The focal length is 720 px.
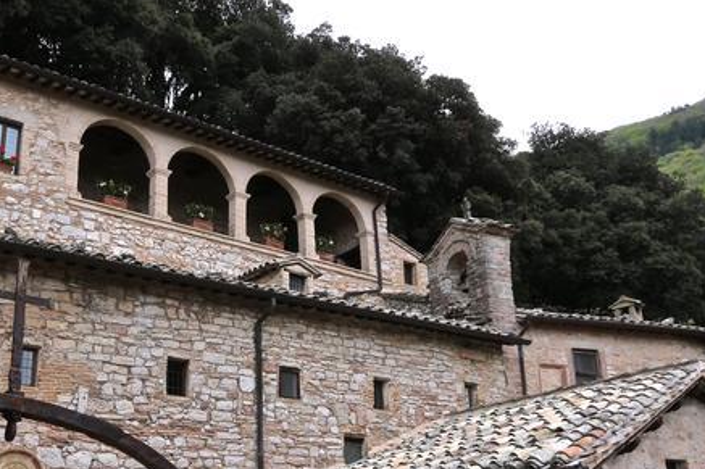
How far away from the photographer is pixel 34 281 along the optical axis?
9729 millimetres

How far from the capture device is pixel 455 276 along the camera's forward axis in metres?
17.8

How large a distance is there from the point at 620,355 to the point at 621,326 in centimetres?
80

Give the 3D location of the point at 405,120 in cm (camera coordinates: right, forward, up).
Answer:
(164, 2660, 388)

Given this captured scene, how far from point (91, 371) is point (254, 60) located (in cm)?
2105

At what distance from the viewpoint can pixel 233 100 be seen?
26.8m

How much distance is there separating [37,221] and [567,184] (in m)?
21.4

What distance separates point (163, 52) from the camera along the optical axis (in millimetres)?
26744

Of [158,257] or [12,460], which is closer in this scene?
[12,460]

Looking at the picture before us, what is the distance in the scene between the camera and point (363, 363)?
13.4 meters

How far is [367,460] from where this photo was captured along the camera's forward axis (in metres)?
11.7

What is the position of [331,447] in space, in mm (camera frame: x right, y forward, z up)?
(-410, 12318, -3750)

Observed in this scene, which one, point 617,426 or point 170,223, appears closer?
point 617,426

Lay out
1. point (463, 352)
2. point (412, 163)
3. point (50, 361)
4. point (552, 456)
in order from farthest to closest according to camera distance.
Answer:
1. point (412, 163)
2. point (463, 352)
3. point (50, 361)
4. point (552, 456)

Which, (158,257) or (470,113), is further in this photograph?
(470,113)

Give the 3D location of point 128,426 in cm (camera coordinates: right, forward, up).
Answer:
(-336, 1008, -286)

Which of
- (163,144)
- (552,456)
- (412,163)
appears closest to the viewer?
(552,456)

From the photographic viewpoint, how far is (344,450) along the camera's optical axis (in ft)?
41.2

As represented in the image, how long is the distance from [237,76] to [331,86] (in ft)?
13.8

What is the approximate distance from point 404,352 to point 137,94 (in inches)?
617

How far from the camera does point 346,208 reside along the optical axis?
75.0 feet

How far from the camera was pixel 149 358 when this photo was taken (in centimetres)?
1071

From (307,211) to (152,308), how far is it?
1019cm
